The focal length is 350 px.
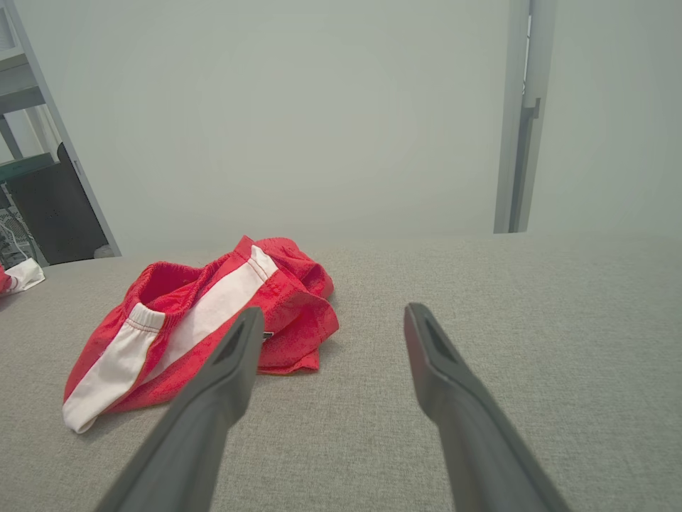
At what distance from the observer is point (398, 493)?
17.2cm

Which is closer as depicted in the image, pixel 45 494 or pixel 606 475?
pixel 606 475

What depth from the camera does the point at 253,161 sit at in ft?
2.473

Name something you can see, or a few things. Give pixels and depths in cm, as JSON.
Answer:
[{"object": "garment", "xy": [193, 319], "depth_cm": 26.0}]

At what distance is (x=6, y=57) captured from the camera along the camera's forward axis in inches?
29.29

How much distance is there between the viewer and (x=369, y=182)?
737 millimetres

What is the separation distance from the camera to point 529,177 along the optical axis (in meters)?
0.695

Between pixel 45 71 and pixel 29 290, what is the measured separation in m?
0.548

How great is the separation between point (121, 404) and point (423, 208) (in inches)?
25.20

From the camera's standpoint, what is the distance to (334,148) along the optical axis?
0.720m

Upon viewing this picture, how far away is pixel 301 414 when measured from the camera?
21.9 centimetres

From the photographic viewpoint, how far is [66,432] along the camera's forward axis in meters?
0.229

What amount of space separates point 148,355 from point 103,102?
748mm

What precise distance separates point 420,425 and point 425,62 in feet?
2.045

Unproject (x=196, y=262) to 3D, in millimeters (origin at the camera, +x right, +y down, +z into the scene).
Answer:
(-200, 10, 478)

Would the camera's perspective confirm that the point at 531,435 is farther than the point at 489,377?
No

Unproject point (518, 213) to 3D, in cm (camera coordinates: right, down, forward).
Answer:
(35.9, -8.4, 72.8)

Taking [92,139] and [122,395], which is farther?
[92,139]
